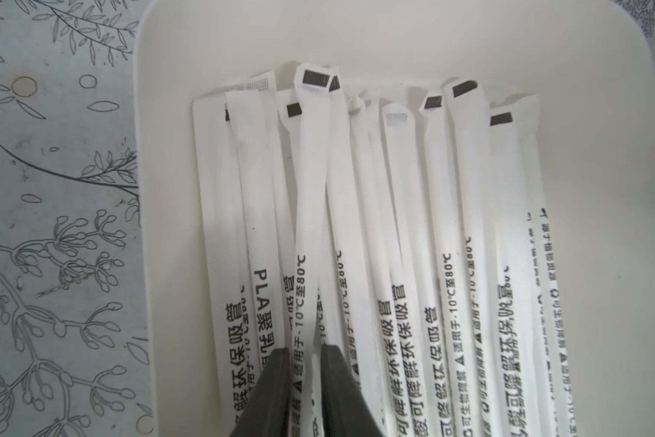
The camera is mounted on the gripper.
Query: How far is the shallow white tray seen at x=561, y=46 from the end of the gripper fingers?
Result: That's about 16.3 centimeters.
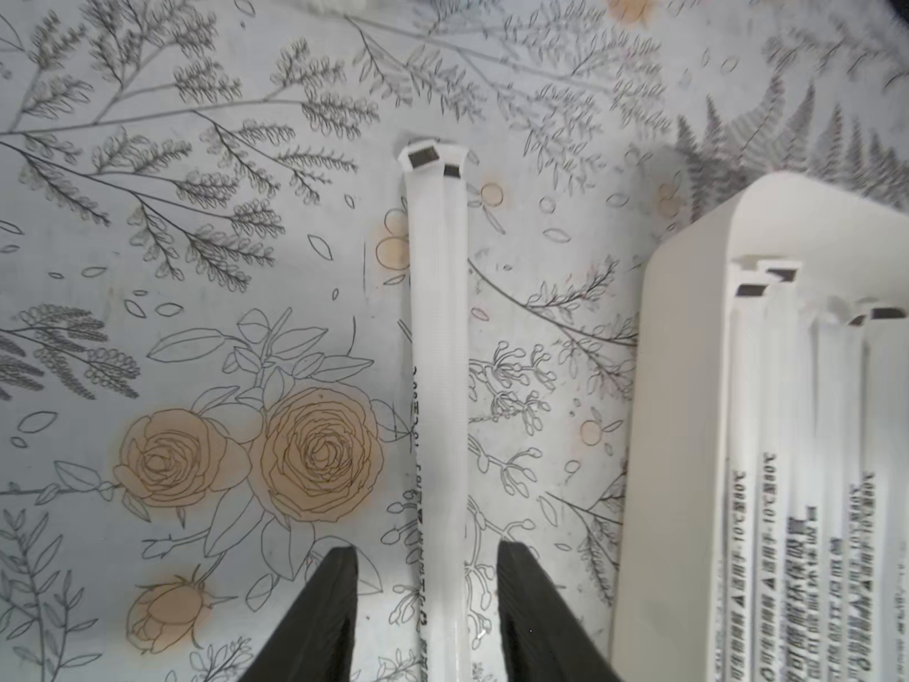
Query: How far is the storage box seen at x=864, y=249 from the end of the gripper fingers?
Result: That's about 20.0 centimeters.
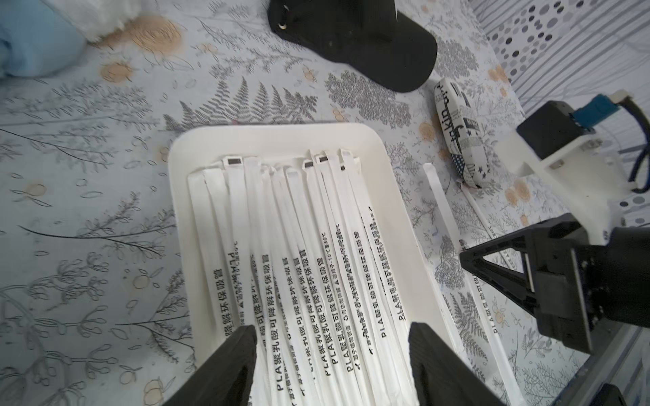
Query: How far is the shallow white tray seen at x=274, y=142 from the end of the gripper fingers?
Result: That's about 15.9 centimeters.
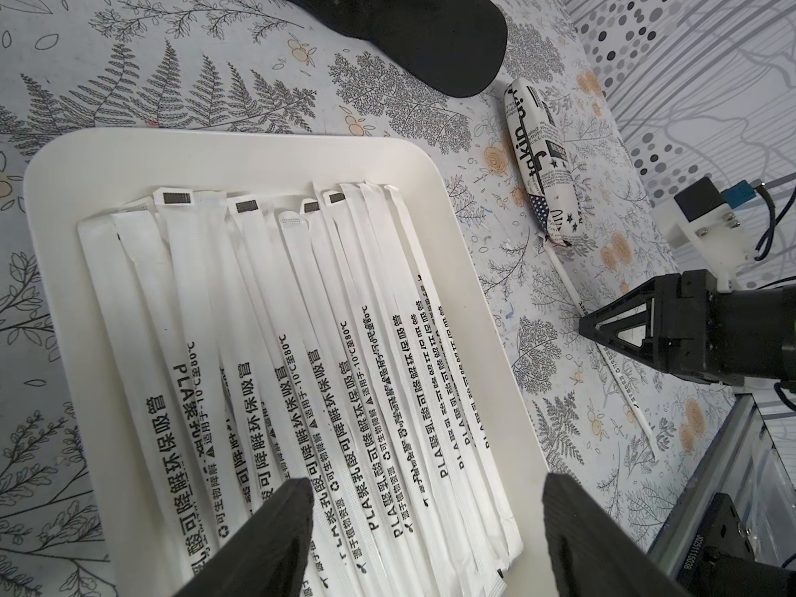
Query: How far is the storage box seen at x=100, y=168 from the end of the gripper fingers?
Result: That's about 16.9 centimeters.
